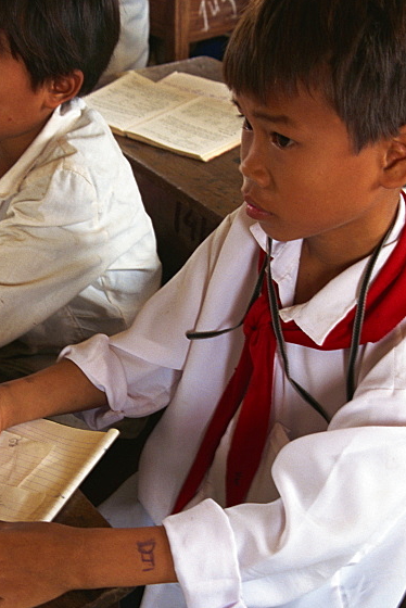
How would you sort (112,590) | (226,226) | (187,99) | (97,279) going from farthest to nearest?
(187,99) > (97,279) > (226,226) > (112,590)

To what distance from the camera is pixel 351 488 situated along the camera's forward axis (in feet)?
2.48

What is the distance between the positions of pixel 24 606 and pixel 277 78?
525 mm

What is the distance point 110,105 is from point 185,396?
96 cm

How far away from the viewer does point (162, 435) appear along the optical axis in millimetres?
1073

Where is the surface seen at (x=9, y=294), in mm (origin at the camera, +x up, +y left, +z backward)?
(12, 262, -1101)

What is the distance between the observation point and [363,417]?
773 millimetres

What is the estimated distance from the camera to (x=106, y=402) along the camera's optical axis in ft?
3.49

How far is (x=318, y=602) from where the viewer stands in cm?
89

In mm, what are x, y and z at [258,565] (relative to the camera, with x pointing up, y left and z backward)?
(-245, -52, -763)

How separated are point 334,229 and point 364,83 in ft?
0.60

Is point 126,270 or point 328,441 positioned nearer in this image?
point 328,441

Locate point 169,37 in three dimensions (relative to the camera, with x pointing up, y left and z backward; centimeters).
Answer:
(95, 12, -292)

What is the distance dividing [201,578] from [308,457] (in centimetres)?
15

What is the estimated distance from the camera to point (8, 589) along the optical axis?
0.68 meters

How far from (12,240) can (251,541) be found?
1.81 feet

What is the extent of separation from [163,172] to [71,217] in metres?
0.41

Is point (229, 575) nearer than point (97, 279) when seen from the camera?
Yes

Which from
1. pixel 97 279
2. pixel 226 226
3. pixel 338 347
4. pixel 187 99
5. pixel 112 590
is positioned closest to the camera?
pixel 112 590

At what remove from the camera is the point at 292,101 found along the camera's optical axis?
0.78m

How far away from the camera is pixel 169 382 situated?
3.57 ft

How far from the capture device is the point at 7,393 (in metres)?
0.93
